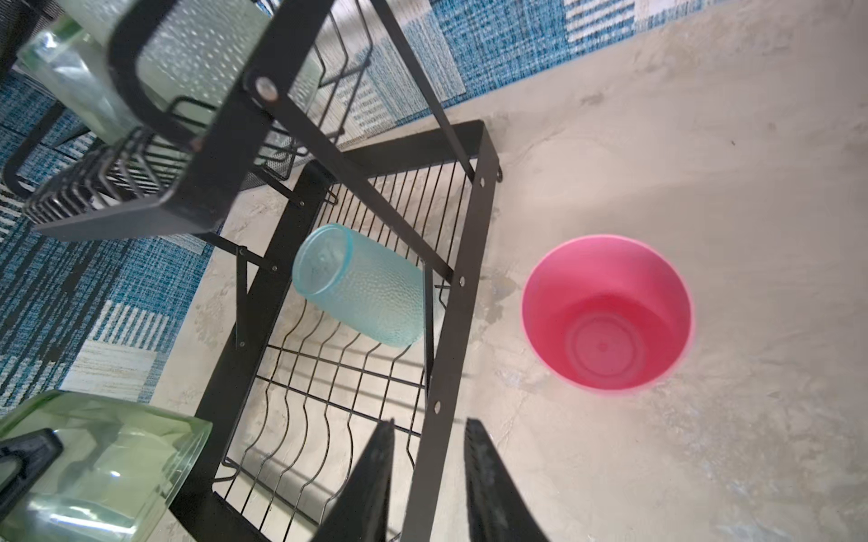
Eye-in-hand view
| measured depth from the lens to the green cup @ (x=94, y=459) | 170 mm |
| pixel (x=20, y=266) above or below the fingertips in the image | above |
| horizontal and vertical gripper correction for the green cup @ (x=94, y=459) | 186 mm to the left, 79 mm down |
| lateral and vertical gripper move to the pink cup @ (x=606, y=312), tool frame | 143 mm to the right, 51 mm down |
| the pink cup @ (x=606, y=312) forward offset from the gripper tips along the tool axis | 138 mm |
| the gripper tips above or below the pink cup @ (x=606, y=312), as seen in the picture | below |
